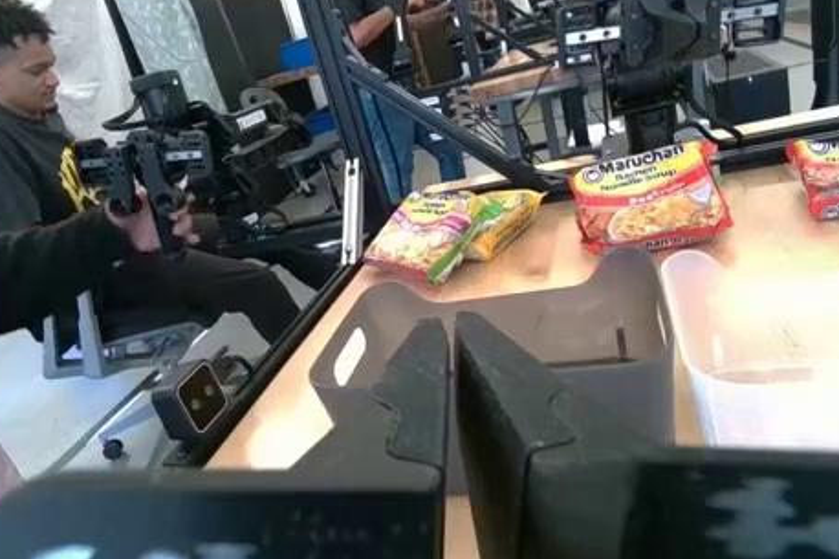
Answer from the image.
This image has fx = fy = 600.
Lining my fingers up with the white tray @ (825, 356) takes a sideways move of 25cm to the right.
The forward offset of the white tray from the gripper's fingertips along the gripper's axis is 21cm.
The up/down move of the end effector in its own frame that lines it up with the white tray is 12cm down.
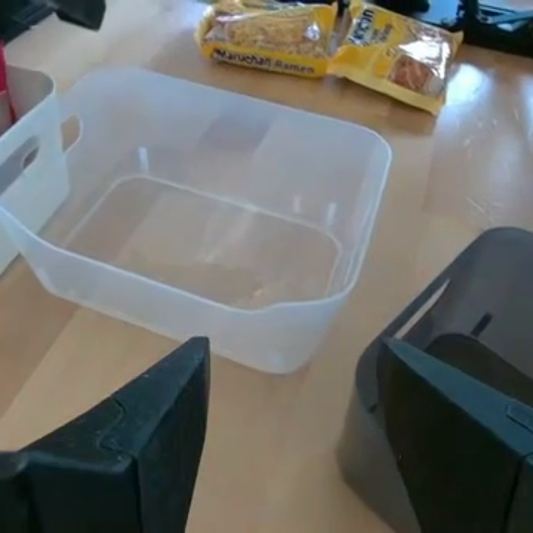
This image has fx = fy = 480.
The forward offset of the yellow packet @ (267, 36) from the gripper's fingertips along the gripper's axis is 41cm.
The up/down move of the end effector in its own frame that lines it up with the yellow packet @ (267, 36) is 11cm up.
